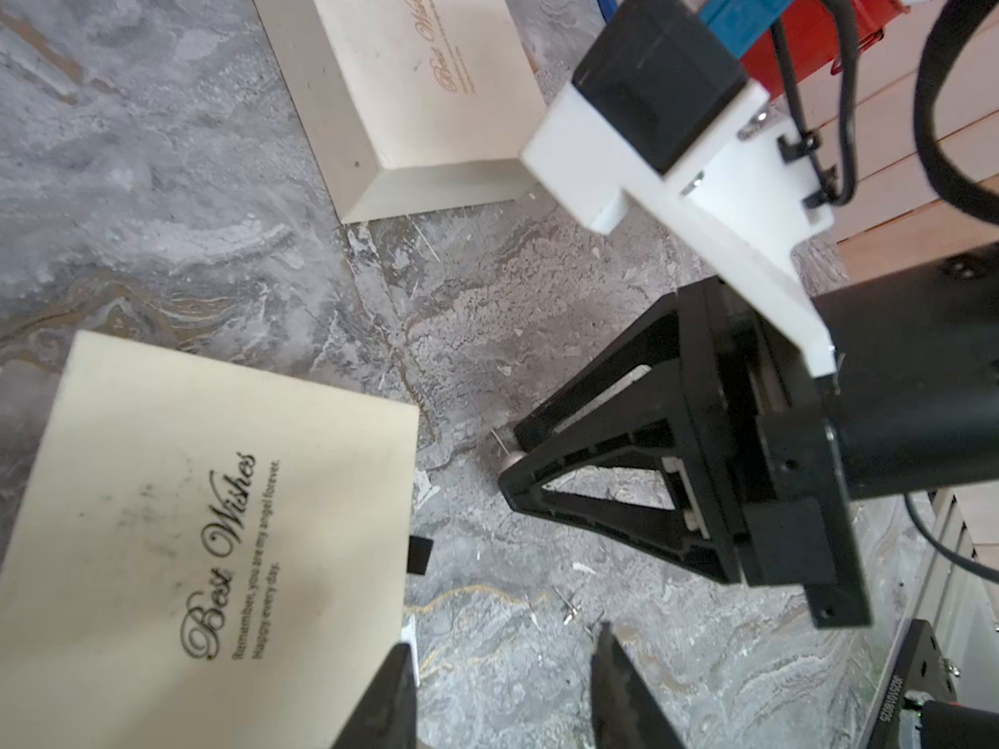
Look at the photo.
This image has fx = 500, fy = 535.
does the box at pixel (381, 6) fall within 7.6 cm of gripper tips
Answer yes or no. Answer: No
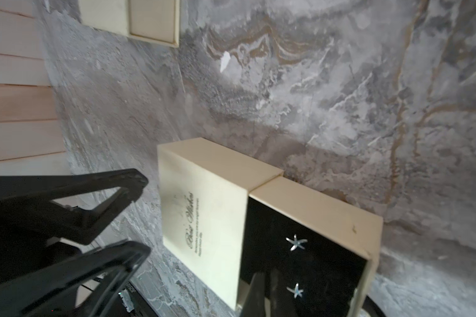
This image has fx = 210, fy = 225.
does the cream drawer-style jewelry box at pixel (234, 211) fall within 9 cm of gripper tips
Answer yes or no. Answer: Yes
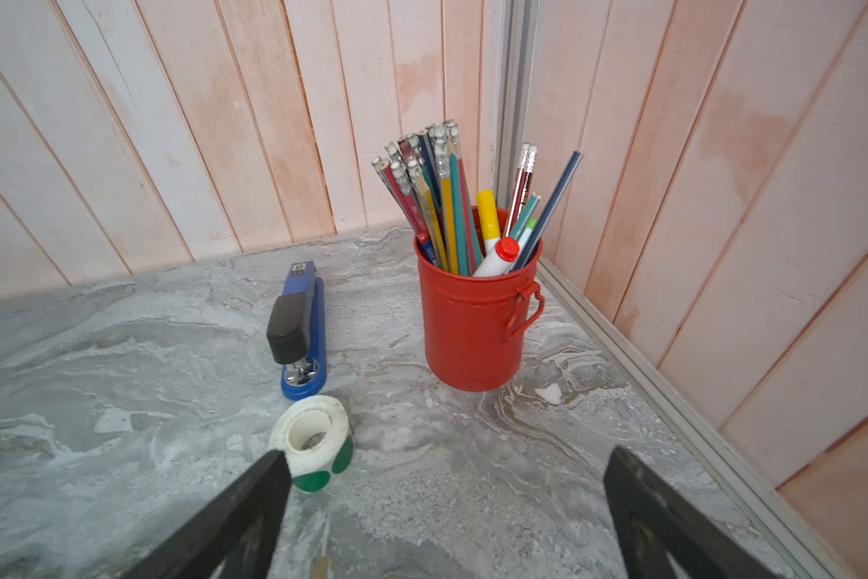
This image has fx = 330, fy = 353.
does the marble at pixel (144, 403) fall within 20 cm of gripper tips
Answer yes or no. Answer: No
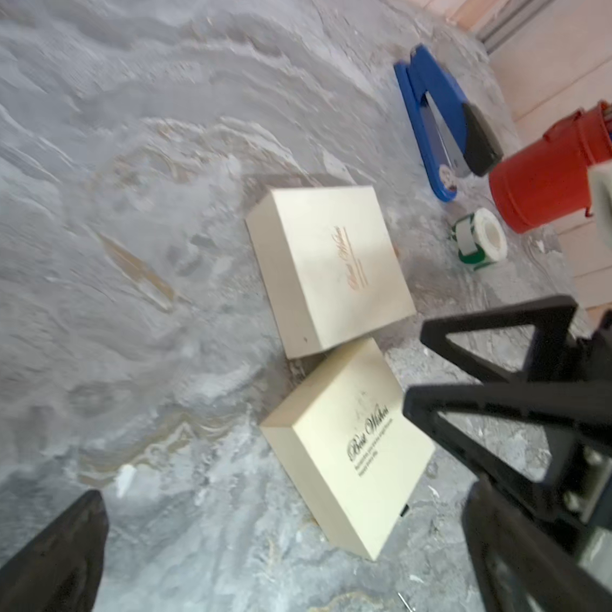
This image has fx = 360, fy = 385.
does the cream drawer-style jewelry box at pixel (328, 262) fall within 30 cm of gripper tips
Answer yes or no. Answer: Yes
